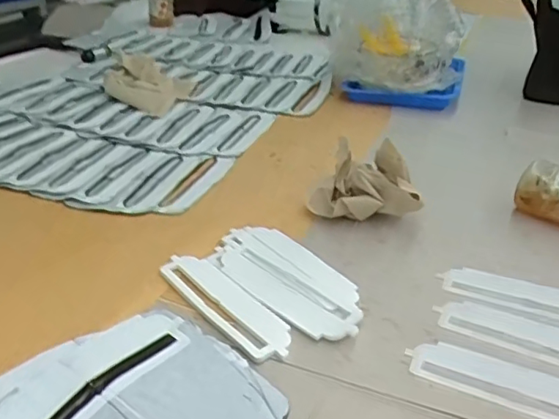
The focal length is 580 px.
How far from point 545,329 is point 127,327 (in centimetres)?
37.8

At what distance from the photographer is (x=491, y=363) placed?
502 millimetres

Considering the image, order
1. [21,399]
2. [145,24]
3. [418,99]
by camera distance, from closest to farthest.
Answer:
[21,399], [418,99], [145,24]

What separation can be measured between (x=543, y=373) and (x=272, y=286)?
0.845ft

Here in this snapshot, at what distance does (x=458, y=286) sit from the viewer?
59.2 centimetres

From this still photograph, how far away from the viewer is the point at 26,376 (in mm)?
421

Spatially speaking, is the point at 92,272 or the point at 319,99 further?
the point at 319,99

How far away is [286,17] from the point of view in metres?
1.54

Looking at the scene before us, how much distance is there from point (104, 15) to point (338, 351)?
57.58 inches

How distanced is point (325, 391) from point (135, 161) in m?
0.49

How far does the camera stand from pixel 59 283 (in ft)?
2.00

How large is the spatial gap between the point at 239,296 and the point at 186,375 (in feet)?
0.48

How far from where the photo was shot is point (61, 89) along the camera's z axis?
1093mm

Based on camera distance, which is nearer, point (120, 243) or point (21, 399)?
point (21, 399)

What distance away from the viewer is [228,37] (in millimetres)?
1362

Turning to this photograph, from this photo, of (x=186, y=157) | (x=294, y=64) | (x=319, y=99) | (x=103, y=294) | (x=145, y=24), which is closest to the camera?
(x=103, y=294)

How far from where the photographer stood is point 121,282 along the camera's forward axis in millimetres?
613

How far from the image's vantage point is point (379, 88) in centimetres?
101.1

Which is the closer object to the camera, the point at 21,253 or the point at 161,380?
the point at 161,380

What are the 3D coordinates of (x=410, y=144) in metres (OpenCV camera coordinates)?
(0.238, -0.118, 1.048)

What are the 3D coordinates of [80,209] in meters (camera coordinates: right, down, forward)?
(-0.252, 0.000, 0.729)

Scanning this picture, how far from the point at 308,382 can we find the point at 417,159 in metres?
0.68

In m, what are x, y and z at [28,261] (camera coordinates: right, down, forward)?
(-0.277, 0.058, 0.637)
